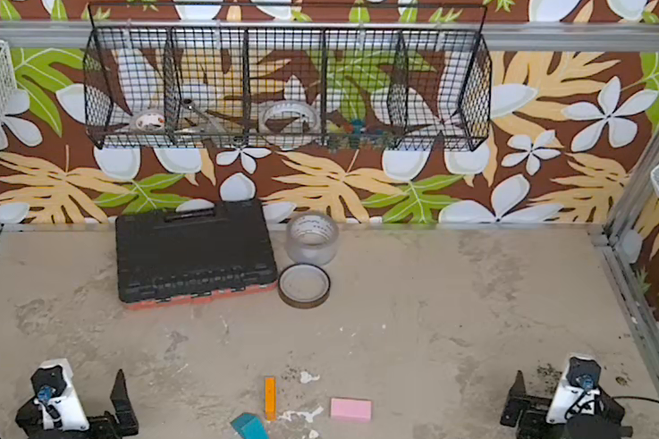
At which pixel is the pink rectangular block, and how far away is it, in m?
(343, 409), 0.977 m
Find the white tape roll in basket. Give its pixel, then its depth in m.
(285, 116), 1.001 m
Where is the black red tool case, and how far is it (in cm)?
(178, 257), 114.4 cm
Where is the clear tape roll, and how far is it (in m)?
(312, 235), 1.214 m
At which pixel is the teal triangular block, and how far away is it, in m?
(255, 431), 0.947 m
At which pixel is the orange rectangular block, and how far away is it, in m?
(270, 386), 0.991 m
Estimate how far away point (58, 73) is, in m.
1.011
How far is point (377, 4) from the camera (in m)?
0.922
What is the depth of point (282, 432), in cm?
96.6
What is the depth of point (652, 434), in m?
0.965
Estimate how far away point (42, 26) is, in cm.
94.7
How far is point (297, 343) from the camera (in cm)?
107.1
